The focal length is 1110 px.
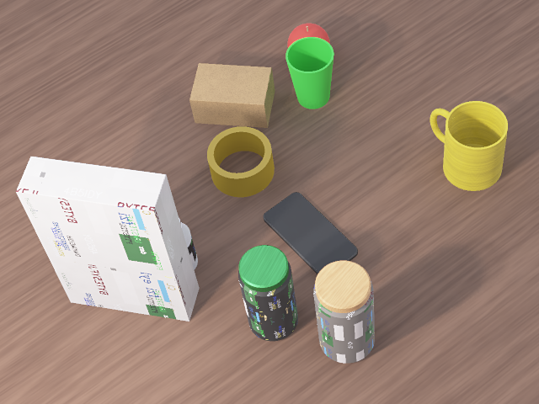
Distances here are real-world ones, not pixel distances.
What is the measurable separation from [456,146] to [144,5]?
25.10 inches

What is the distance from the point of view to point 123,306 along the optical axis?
1549 mm

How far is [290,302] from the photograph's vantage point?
1.452 meters

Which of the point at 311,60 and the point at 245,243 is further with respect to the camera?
the point at 311,60

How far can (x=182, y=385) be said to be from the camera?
4.880 ft

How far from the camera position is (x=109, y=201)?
132.5 centimetres

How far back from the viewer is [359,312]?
1373mm

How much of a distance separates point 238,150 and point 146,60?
25.2 cm

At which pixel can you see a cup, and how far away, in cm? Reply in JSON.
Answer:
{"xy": [311, 60], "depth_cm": 171.7}

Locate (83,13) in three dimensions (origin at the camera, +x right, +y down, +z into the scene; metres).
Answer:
(-0.317, -0.321, 1.894)

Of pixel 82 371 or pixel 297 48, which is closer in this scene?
pixel 82 371

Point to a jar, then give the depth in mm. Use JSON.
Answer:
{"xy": [344, 311], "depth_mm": 1365}

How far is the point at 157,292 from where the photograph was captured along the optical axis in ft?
4.881

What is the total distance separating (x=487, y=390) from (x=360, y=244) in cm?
27.9

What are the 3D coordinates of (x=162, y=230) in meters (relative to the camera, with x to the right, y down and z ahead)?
(-0.130, 0.035, 1.359)

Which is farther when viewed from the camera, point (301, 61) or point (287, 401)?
point (301, 61)

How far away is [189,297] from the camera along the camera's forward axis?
1522 millimetres

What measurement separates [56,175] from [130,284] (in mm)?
209

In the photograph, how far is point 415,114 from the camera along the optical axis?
1.708 meters
